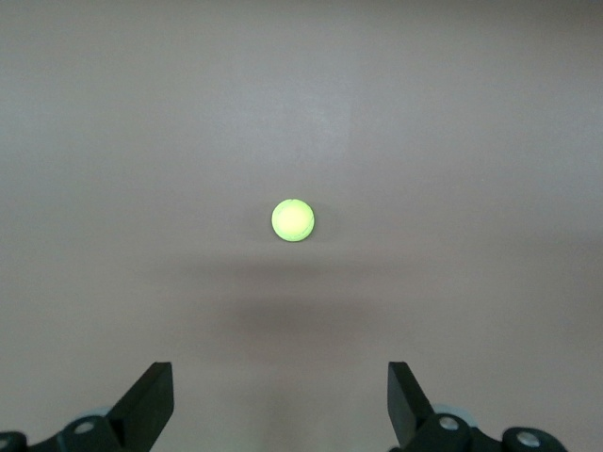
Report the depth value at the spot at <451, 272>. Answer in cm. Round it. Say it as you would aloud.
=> sixty-one centimetres
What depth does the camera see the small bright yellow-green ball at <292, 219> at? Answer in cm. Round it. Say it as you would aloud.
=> fifty-five centimetres
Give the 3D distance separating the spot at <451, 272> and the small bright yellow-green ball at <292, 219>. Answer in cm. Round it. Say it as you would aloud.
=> twenty-nine centimetres
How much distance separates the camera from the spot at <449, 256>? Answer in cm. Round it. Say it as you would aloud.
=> sixty-one centimetres
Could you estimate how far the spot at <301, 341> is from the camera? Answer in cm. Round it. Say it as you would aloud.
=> sixty-three centimetres
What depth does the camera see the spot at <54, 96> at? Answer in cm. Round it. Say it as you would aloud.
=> fifty-seven centimetres
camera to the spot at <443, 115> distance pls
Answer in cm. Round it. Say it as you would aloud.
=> fifty-eight centimetres
